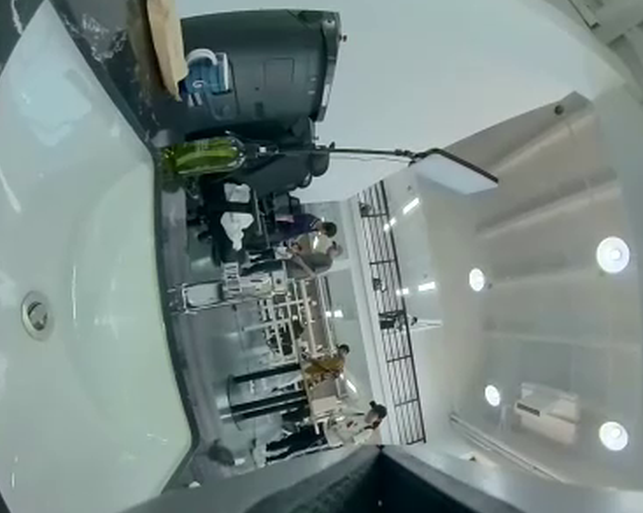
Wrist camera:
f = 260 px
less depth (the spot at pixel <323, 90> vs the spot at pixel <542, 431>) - the spot at pixel <323, 90>
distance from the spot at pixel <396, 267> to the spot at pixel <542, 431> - 5.46 m
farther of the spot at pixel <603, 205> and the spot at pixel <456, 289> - the spot at pixel <456, 289>
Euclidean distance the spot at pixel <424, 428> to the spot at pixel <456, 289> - 3.87 m
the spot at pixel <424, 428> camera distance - 5.59 m
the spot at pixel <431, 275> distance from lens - 6.61 m
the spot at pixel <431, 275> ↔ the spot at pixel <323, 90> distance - 6.22 m
